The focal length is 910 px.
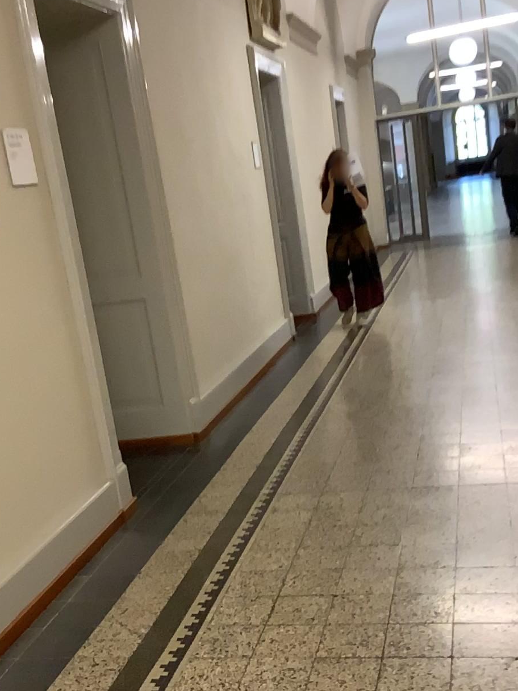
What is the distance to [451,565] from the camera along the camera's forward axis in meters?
3.20

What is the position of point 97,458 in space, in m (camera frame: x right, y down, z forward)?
(-0.72, 0.50, 4.00)

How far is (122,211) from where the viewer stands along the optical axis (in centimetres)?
495

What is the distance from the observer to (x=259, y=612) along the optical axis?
3041mm

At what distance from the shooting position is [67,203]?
12.9ft

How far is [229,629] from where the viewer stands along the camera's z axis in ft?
9.68

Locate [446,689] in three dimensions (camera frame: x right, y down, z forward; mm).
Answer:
(509, 929, 2437)

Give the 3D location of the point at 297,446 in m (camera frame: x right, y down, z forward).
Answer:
(0.21, 0.53, 4.78)

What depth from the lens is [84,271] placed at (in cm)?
490

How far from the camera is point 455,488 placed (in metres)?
3.92

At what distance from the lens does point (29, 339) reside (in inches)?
139

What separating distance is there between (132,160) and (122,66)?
0.49 m

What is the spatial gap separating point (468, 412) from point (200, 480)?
1.53m

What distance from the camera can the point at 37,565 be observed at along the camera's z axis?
10.9 feet
